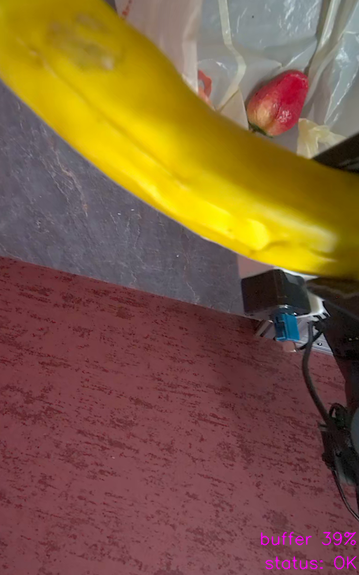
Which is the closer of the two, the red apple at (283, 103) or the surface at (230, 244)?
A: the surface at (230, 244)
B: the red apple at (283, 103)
A
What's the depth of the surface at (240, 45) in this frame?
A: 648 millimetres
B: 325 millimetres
B
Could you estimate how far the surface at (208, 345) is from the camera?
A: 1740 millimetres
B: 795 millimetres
B
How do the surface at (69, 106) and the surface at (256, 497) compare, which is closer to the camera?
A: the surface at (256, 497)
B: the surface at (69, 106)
B
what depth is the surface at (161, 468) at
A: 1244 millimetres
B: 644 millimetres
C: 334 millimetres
B
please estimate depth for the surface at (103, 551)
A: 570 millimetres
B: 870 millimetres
A
